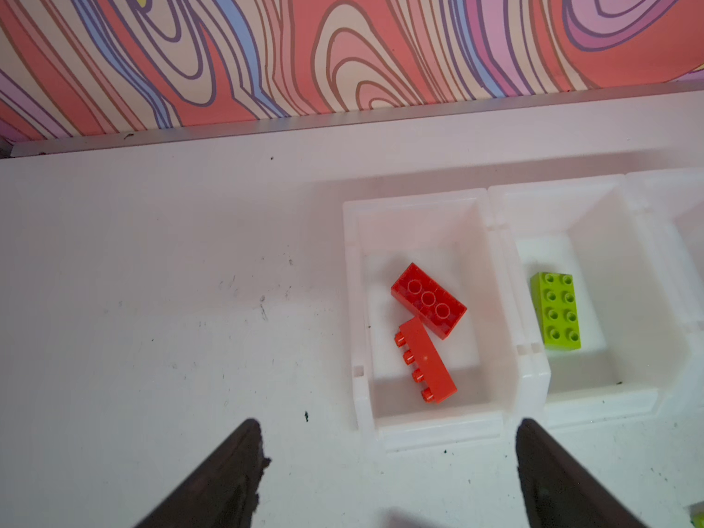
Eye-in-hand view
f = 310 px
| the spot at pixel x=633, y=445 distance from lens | 237 mm |
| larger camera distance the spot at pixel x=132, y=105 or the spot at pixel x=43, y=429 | the spot at pixel x=132, y=105 |
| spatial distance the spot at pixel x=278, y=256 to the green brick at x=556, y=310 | 271 mm |
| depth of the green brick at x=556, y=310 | 257 mm |
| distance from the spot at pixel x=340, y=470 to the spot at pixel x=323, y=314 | 123 mm |
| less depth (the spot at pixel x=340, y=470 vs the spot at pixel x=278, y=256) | the spot at pixel x=340, y=470 |
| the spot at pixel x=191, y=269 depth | 339 mm |
